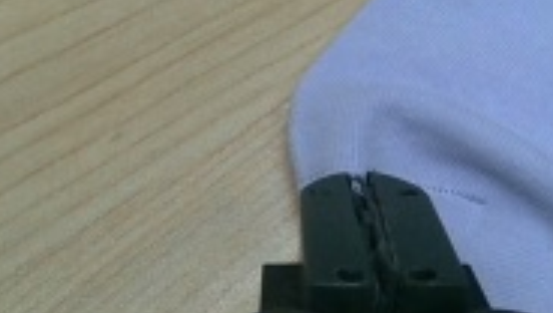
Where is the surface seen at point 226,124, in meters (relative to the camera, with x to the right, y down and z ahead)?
(-0.009, -0.006, 0.126)

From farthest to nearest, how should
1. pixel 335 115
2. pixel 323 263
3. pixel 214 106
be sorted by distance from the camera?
pixel 214 106
pixel 335 115
pixel 323 263

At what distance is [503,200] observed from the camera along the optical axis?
101 mm

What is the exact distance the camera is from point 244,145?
124 millimetres

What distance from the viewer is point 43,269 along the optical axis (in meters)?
0.112

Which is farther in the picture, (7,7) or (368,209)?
(7,7)

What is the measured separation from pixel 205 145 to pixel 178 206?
1.3 cm

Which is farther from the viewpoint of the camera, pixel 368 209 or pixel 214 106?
pixel 214 106

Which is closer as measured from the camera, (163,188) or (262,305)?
(262,305)

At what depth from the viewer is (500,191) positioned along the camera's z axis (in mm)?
102

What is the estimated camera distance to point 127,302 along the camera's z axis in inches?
4.34

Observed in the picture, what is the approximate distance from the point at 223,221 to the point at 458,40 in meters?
0.055

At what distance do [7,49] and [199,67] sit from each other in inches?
1.51

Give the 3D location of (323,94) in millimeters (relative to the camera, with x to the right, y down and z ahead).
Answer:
(8, -11, 115)

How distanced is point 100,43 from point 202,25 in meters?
0.021

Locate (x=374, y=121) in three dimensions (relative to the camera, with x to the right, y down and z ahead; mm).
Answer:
(16, -6, 107)

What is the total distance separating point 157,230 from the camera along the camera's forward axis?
11.6 centimetres

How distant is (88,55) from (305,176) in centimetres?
5.3

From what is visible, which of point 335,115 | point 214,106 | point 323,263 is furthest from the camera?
point 214,106

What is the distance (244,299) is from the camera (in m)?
0.111

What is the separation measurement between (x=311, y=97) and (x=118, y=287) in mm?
47

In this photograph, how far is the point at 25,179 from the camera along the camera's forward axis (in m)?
0.120

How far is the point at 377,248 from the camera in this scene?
84mm
